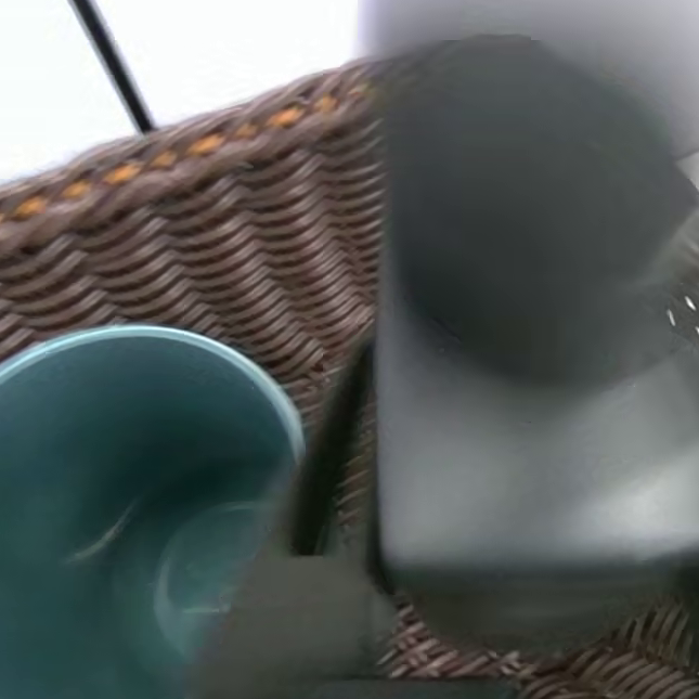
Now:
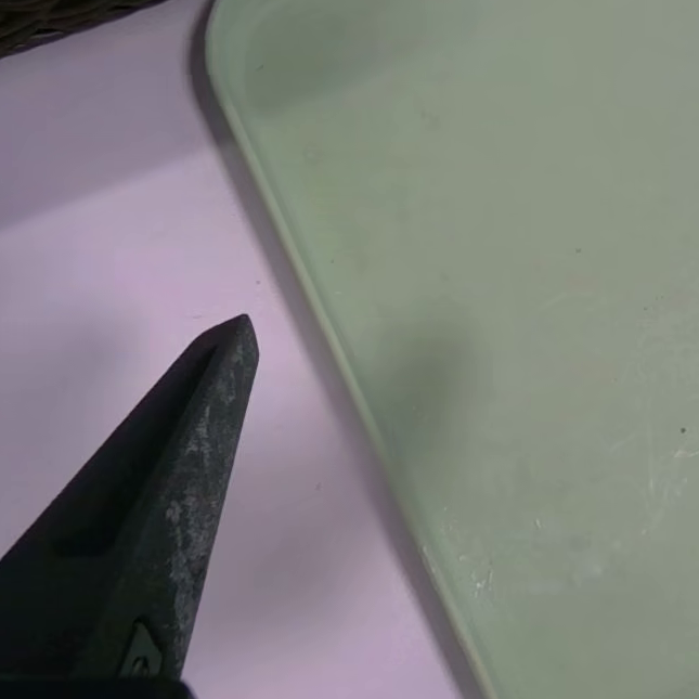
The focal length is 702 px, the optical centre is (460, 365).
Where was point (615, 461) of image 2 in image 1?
out of view
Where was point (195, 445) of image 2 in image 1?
on the gripper
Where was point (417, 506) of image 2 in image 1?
out of view
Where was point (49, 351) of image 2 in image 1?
out of view
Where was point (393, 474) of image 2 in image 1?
out of view
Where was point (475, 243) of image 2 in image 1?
out of view
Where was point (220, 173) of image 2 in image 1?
out of view
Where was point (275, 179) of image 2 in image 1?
out of view
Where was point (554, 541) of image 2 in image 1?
out of view
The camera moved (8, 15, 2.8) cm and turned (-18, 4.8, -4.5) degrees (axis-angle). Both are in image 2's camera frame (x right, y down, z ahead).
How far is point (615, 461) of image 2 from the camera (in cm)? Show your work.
Match in image 1: out of view, so can't triangulate
Depth by eye ≈ 21.5 cm
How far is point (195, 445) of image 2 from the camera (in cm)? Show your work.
Match in image 1: it moves with the camera, so can't triangulate
Depth by eye ≈ 9.3 cm
